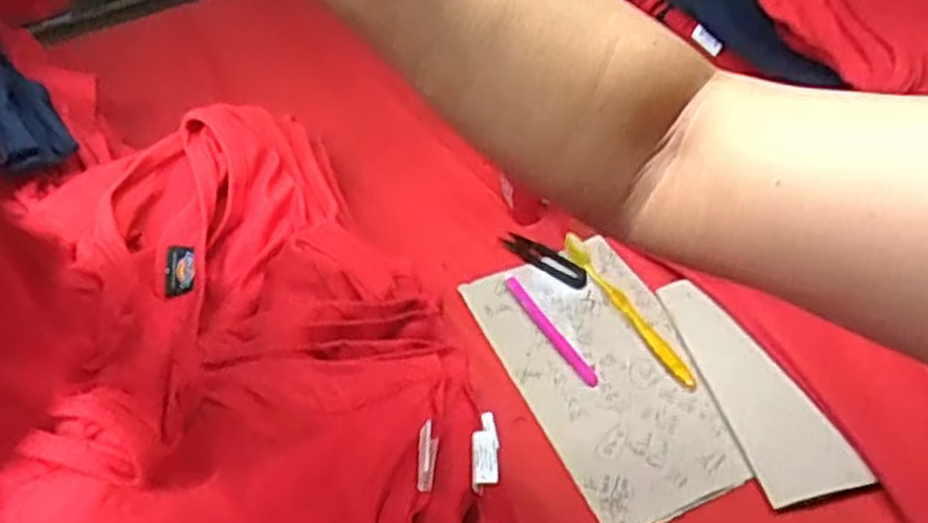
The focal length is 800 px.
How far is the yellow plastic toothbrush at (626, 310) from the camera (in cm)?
63.9
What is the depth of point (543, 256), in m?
0.684
